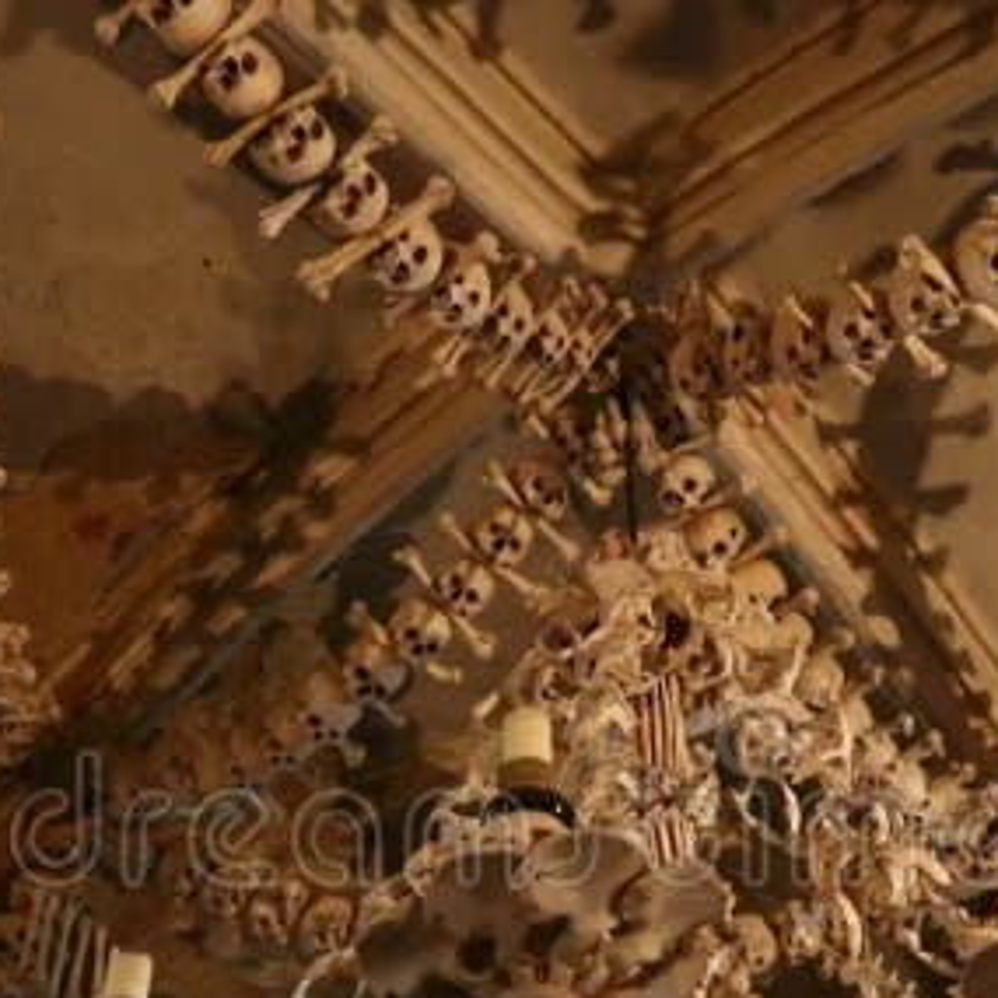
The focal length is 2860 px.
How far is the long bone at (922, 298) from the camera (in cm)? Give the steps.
Endpoints: (905, 237), (948, 374)
Physical size ≈ 18.1 cm
Size in the image = sqrt((948 - 905)^2 + (374 - 237)^2) = 144 px
Distance from the camera = focal length * physical size / size in the image = 2860 * 18.1 / 144 = 359.5 cm
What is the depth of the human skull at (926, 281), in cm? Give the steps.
Endpoints: (923, 239), (923, 338)
Physical size ≈ 12.6 cm
Size in the image = 338 - 239 = 99 px
Distance from the camera = focal length * physical size / size in the image = 2860 * 12.6 / 99 = 364.0 cm
